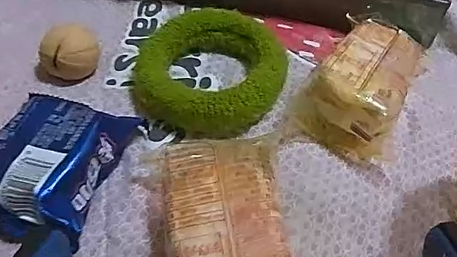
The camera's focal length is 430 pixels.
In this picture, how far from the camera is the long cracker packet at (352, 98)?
179 millimeters, roughly.
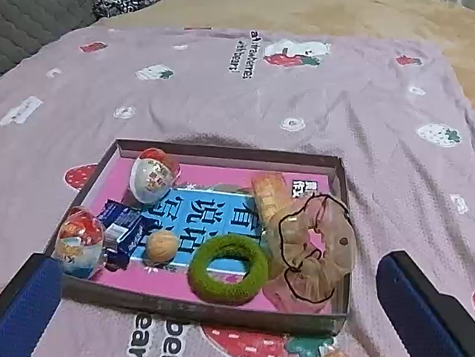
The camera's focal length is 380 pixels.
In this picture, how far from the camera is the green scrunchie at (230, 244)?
384 millimeters, roughly.
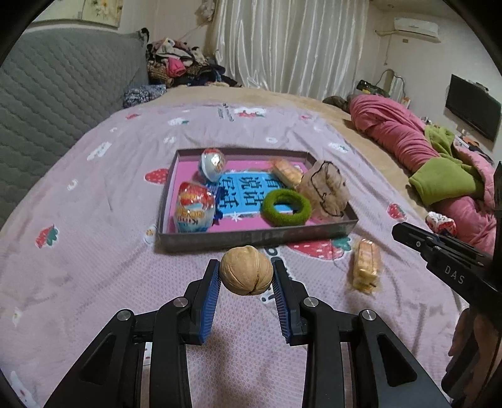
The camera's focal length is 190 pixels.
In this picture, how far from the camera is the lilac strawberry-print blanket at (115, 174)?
335 millimeters, roughly.
